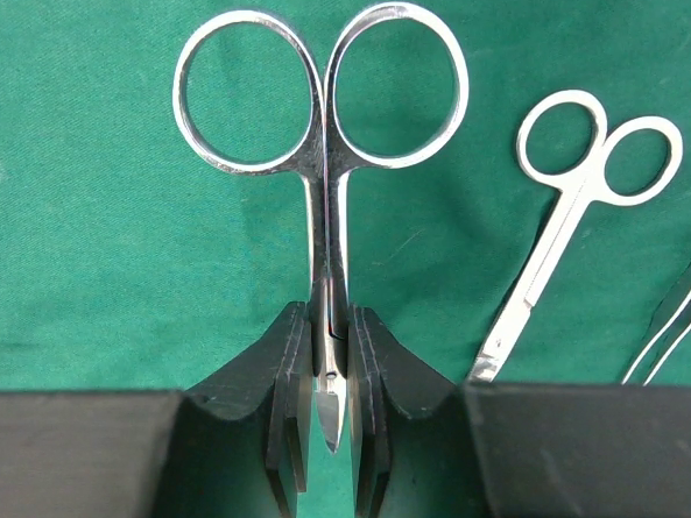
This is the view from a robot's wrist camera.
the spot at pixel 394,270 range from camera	16.1 cm.
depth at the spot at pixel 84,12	12.3 cm.
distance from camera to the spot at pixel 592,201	15.0 cm.
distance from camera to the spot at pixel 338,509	22.2 cm.
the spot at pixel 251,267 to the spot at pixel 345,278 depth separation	3.6 cm.
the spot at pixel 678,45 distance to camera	12.9 cm.
